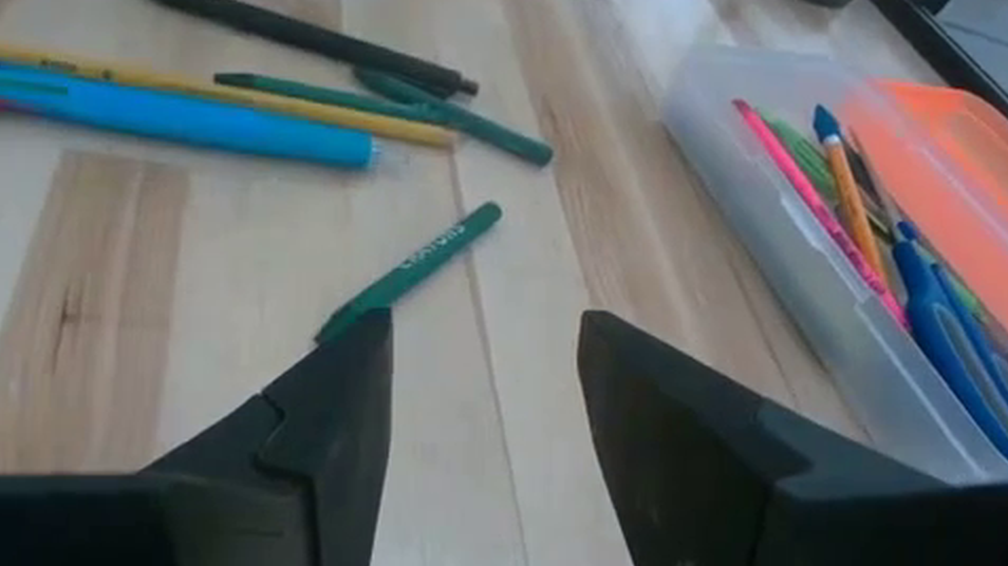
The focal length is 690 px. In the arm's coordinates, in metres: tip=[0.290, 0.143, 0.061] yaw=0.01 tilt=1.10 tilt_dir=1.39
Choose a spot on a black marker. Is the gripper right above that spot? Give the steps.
Black marker: at (301, 28)
Going straight down, the gripper lands at: (347, 506)
Gap right in the image: about -0.034 m
Gap up in the image: about 0.182 m
Image right, in the arm's axes = (cos(yaw), sin(yaw)) = (cos(0.01), sin(0.01)) = (1.000, 0.010)
Image up, in the arm's axes = (-sin(yaw), cos(yaw)) = (-0.010, 1.000)
Move = gap right * image right + gap up * image up = -0.034 * (1.000, 0.010) + 0.182 * (-0.010, 1.000) = (-0.036, 0.182) m
New position = tip + move = (0.290, 0.143) + (-0.036, 0.182) = (0.254, 0.325) m
Length of the move = sqrt((-0.036)^2 + 0.182^2) = 0.186 m
Lined up (within 0.02 m)? 0.186 >= 0.02, so no
